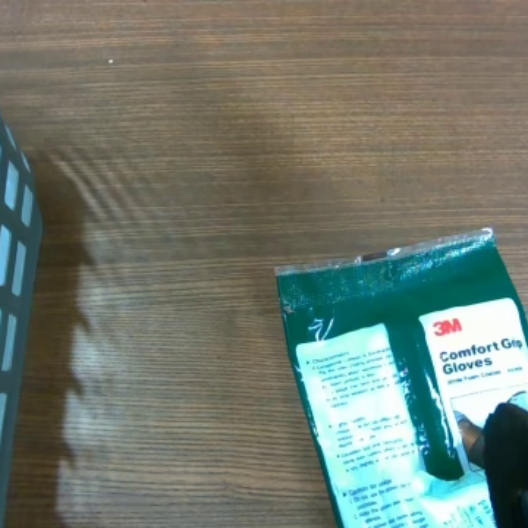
| the package left/right of gripper | right |
| gripper advance to level with the package | 141mm |
